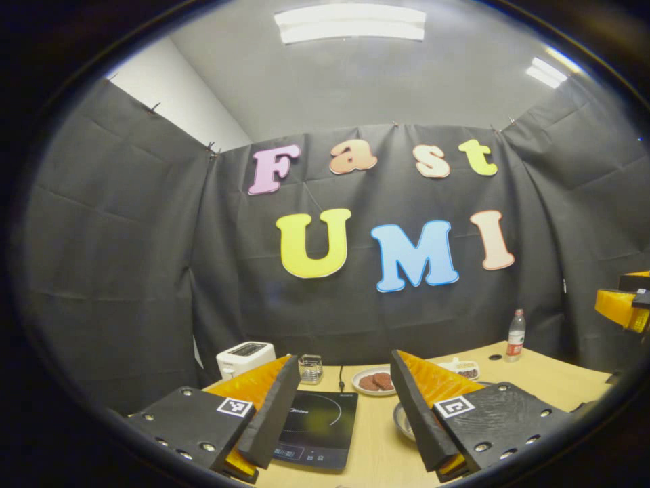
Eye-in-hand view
1. the depth at the spot at (321, 116) (millimetres)?
roughly 2073 mm
2. Straight-line distance, the spot at (321, 116) to the spot at (487, 202) (millimetres)?
roughly 2057 mm
3. Camera-to-spot at (483, 225) range (millimetres)?
roughly 825 mm
4. Is it more than 2200 mm from the camera to the spot at (321, 149)? (Y/N)
N
5. Along the viewing direction, how far away is the spot at (353, 284) (millimetres)?
roughly 902 mm
